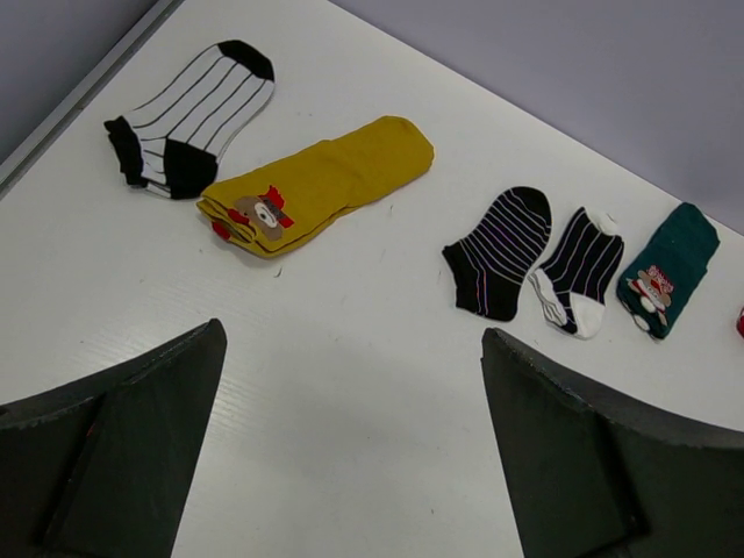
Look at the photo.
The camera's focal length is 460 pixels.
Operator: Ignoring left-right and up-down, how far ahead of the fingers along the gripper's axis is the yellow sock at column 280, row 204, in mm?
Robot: 248 mm
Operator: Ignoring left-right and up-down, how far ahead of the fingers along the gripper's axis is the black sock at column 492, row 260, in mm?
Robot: 256 mm
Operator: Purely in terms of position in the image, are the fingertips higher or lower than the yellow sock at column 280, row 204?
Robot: lower
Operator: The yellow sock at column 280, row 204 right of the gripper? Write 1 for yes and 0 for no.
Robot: 0
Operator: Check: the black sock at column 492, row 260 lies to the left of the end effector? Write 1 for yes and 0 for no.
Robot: 0
